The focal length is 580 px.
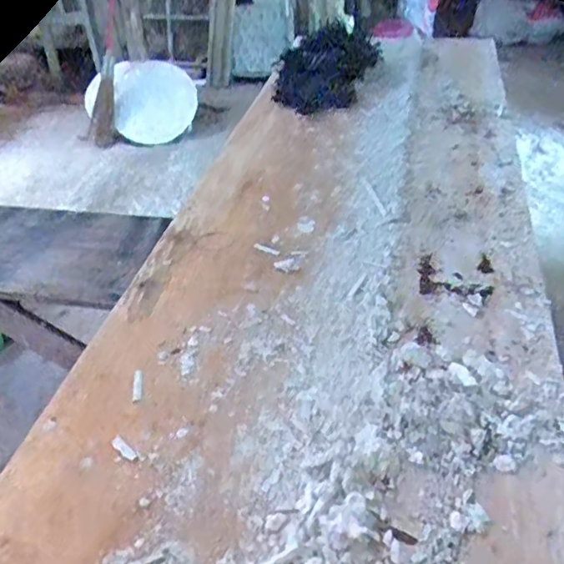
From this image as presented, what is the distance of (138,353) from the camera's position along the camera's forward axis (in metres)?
0.774

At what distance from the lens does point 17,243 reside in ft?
4.924

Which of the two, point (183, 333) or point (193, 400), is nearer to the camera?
point (193, 400)

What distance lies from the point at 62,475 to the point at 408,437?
0.378 metres

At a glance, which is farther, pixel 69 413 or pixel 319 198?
pixel 319 198

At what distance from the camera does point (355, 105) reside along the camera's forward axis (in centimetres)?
130.4

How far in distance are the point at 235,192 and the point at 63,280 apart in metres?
0.525

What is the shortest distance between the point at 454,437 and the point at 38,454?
18.04 inches

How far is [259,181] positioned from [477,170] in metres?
0.409

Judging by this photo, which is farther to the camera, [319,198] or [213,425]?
[319,198]

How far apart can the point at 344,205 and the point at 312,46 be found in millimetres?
652

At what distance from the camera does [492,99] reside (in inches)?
48.17

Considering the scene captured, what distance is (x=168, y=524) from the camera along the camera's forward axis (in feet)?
1.907

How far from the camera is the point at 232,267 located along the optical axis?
2.993ft

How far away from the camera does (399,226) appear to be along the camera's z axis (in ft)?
3.172

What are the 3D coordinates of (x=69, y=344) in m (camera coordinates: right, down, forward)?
(-0.510, 0.149, 1.398)

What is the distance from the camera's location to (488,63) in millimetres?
1243

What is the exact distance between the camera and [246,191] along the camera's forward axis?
107.9cm

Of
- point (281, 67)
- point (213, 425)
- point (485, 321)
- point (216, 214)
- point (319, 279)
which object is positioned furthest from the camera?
point (281, 67)

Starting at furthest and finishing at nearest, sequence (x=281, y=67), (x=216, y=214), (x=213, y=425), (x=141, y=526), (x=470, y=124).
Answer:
(x=281, y=67) → (x=470, y=124) → (x=216, y=214) → (x=213, y=425) → (x=141, y=526)

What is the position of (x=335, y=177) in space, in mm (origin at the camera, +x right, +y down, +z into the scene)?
(105, -204, 1131)

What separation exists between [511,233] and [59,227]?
3.794 ft

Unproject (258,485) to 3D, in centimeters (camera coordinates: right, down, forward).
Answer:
(-2.5, 21.3, 60.9)
